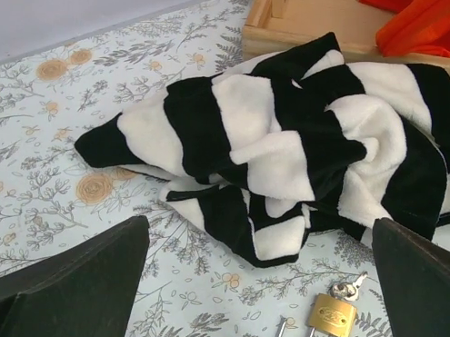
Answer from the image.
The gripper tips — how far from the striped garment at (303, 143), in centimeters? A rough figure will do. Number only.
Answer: 19
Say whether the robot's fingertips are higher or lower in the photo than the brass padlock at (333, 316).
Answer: higher
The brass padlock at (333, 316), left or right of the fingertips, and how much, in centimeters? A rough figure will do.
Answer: 6 right
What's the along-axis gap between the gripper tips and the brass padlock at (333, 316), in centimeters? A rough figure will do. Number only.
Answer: 4
